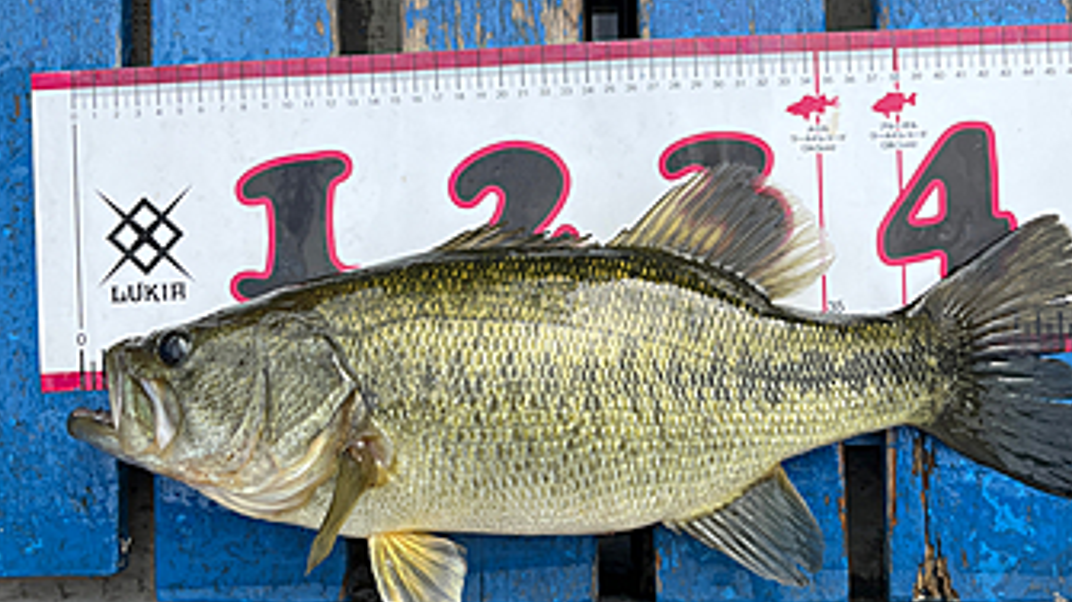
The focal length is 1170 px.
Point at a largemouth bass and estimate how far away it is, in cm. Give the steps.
Location: (590, 389)
Edges: (72, 427), (1060, 341)
Apparent size = √((1060 - 72)² + (427 - 341)²) = 992 px
Real size ≈ 45.0 cm
Distance from the camera = focal length × real size / apparent size = 1170 × 45.0 / 992 = 53.1 cm
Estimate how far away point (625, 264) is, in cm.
53.7
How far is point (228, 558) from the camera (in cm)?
59.9
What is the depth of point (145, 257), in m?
0.597
